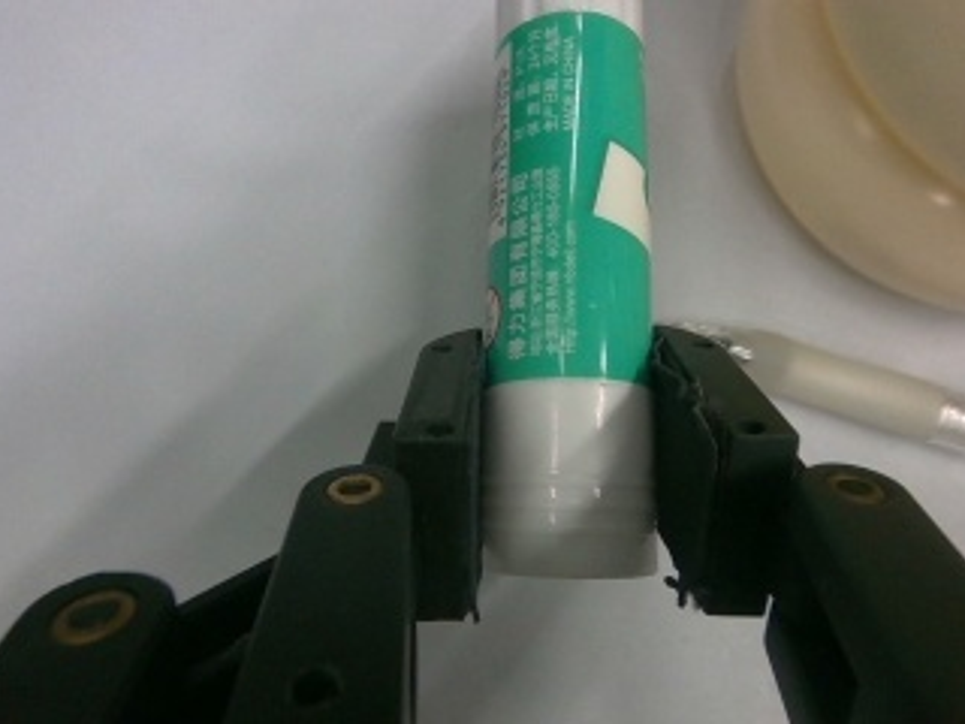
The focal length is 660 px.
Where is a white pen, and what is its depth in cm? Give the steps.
Pixel: (873, 396)
Endpoints: (907, 435), (927, 381)
Apparent size = √((927 - 907)² + (435 - 381)²) = 58 px
True size ≈ 1.1 cm
Depth = focal length × true size / apparent size = 660 × 1.1 / 58 = 12.5 cm
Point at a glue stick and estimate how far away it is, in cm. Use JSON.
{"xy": [568, 481], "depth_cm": 8.4}
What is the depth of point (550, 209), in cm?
8.7
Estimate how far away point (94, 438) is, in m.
0.124
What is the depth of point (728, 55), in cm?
15.2
